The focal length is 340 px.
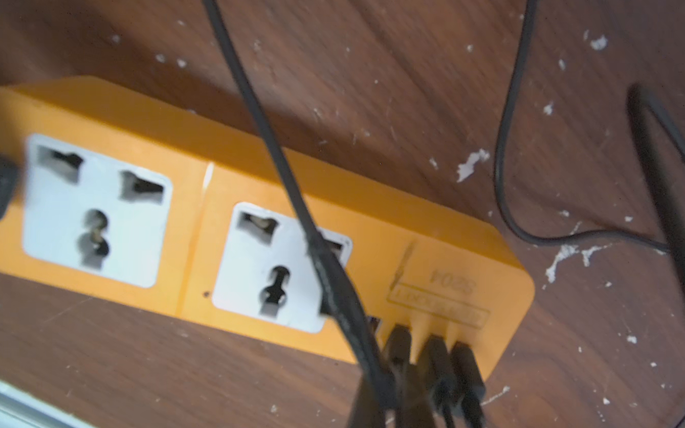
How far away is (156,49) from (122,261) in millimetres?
60

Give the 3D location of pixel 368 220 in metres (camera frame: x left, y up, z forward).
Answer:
(-0.008, -0.001, 0.098)

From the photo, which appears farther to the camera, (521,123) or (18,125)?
(521,123)

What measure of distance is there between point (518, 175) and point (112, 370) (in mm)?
185

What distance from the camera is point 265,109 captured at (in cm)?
11.6

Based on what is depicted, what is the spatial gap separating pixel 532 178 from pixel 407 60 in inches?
2.44

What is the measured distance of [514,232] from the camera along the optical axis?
12.5cm

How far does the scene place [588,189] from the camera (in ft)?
0.406

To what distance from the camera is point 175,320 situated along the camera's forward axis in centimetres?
15.1

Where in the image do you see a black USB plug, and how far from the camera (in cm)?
[398,342], 10.4 cm

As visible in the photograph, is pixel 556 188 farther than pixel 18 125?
Yes

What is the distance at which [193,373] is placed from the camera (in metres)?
0.163

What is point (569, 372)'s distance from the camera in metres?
0.159

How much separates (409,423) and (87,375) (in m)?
0.154

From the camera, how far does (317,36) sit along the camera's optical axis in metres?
0.107

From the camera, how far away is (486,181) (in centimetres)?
12.4

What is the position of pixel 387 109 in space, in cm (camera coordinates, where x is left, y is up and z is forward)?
(-1.6, 3.4, 11.5)
